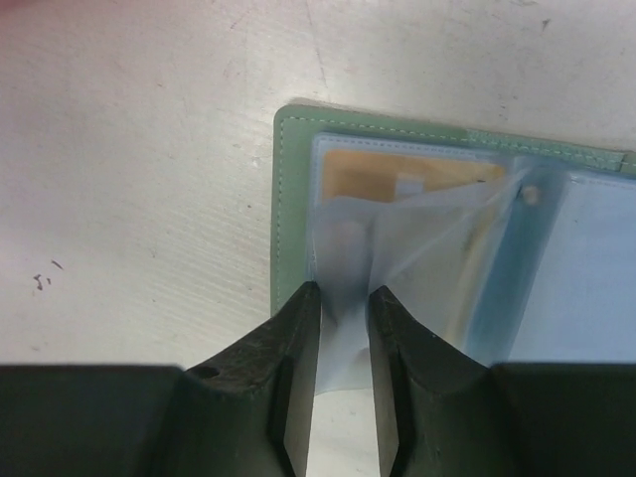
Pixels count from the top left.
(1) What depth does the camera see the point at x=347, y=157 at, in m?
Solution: Estimated at 0.135 m.
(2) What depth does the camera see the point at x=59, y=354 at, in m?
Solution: Estimated at 0.219 m.
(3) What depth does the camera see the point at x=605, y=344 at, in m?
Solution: Estimated at 0.140 m.
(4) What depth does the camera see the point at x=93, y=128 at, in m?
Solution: Estimated at 0.155 m.
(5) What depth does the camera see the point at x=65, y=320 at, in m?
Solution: Estimated at 0.207 m.
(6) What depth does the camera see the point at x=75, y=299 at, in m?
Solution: Estimated at 0.198 m.
